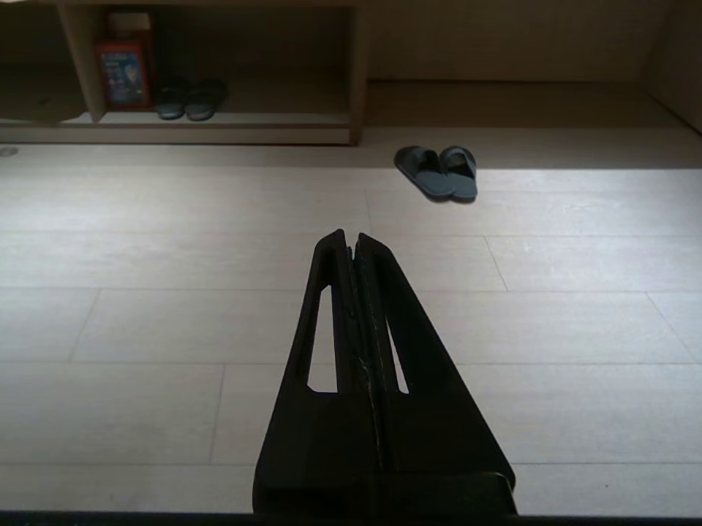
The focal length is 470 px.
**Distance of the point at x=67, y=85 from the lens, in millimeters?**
about 1564 millimeters

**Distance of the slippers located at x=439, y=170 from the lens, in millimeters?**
about 1386 millimeters

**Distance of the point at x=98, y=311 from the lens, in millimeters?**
about 941 millimeters

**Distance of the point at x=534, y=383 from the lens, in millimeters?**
about 902 millimeters

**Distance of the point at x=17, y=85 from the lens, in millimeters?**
about 1546 millimeters

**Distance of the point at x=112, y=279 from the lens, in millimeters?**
about 1011 millimeters

